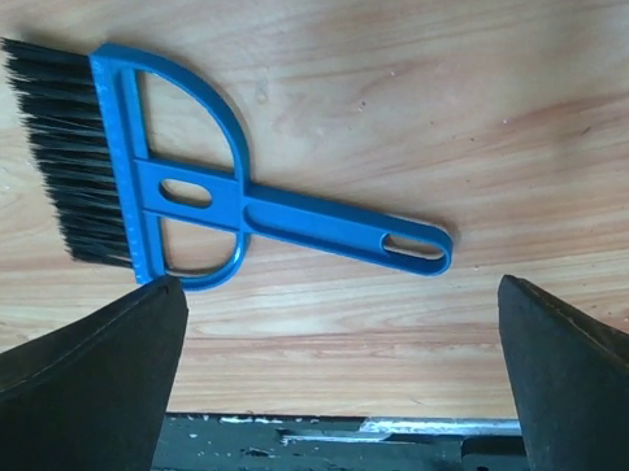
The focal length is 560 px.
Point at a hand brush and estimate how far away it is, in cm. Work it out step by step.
Position in the image: (102, 169)
Opposite edges: (23, 122), (427, 275)
Size in the image = √((427 − 23)² + (275 − 122)²) = 432 px
Real size ≈ 15.3 cm
Distance = focal length × real size ÷ size in the image = 560 × 15.3 ÷ 432 = 19.8 cm
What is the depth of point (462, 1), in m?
0.146
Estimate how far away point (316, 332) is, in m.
0.253
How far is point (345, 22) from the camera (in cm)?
15.6
